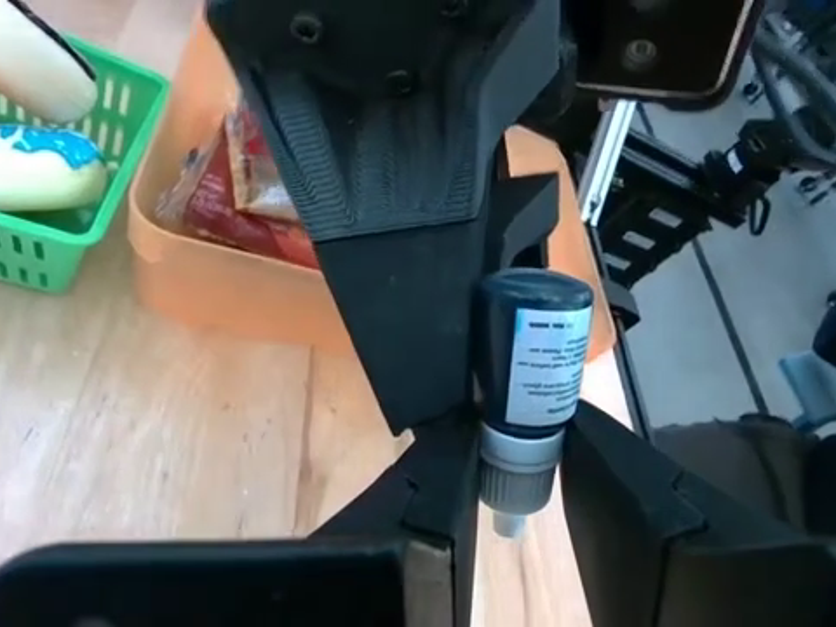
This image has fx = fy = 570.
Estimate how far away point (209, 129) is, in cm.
31.7
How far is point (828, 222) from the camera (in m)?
3.687
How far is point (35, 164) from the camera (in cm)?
20.6
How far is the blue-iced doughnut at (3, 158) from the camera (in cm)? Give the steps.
Real size ≈ 3.1 cm
Endpoints: (2, 209), (5, 126)
Size in the image = √((5 − 2)² + (209 − 126)²) = 83 px
Distance from the camera = focal length × real size / size in the image = 570 × 3.1 / 83 = 21.3 cm
